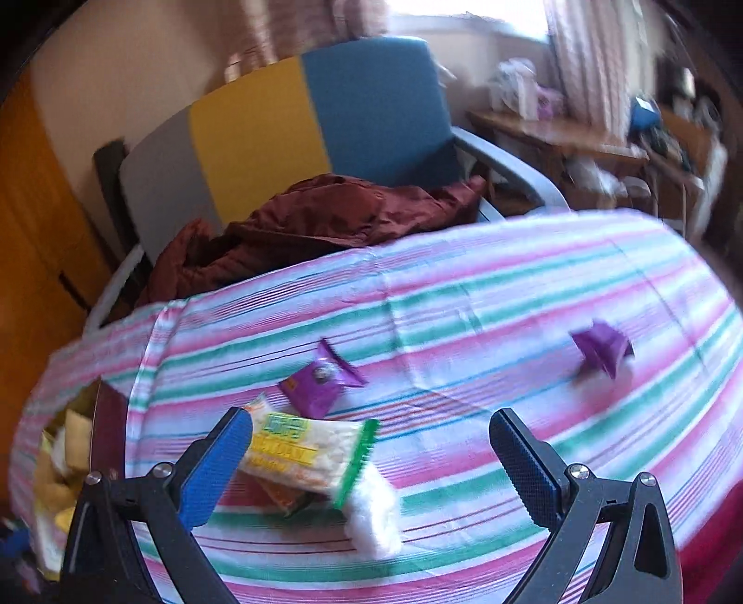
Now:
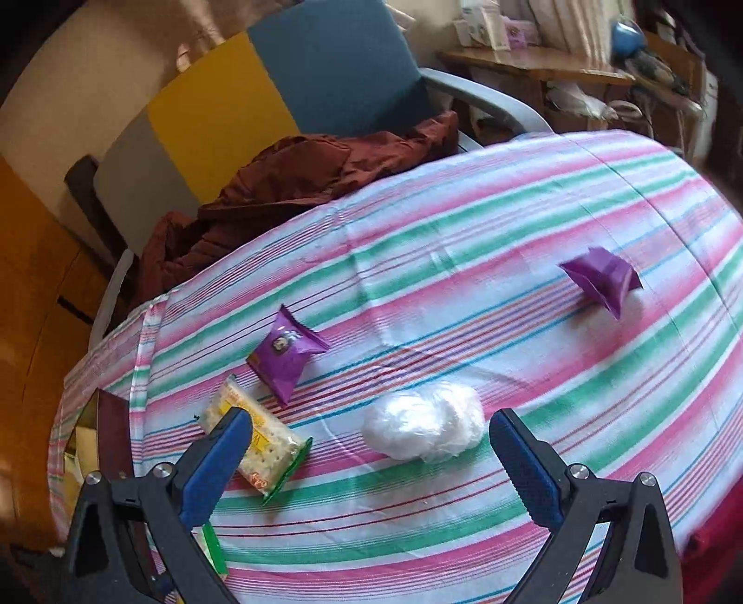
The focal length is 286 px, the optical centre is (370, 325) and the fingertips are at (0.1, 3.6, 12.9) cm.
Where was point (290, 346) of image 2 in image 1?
[332, 377]
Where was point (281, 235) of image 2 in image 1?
[317, 270]
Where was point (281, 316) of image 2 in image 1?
[322, 348]
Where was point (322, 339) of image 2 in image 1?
[359, 374]
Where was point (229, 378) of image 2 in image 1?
[261, 398]
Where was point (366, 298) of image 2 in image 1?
[399, 344]
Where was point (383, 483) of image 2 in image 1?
[406, 508]
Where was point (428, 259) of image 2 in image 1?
[457, 316]
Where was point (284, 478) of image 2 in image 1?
[312, 498]
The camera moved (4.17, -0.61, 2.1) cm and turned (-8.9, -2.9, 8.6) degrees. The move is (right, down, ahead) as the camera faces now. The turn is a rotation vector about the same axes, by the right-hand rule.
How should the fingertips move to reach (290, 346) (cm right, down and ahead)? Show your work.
Same point in image 1: (332, 377)
Lens distortion: small
Corrected for the turn = (332, 377) rotated by (8.9, 2.9, -8.6) degrees = (352, 336)
Parallax in x = 352 - 290 = 62 px
Pixels from centre = 352 - 370 = -18 px
Depth = (focal length * move right - pixels from centre * move ahead) / parallax = (286 * 4.17 - (-18) * 2.1) / 62 = (1192.62 - (-37.8)) / 62 = 1230.42 / 62 = 19.8 cm
Right of the camera: about -5.7 cm
Down from the camera: about 1.5 cm
From the fingertips = (right, down, depth) - fingertips = (-5.7, 1.5, 19.8) - (0.1, 3.6, 12.9) = (-5.8, -2.1, 6.9) cm
Between the fingers? no
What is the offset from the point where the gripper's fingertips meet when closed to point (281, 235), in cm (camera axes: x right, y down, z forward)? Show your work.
Same point in image 1: (317, 270)
Lens distortion: too large to triangulate
Depth: about 31.2 cm
Right of the camera: about -10.3 cm
Down from the camera: about -10.5 cm
From the fingertips = (right, down, depth) - fingertips = (-10.3, -10.5, 31.2) - (0.1, 3.6, 12.9) = (-10.4, -14.1, 18.3) cm
Between the fingers? no
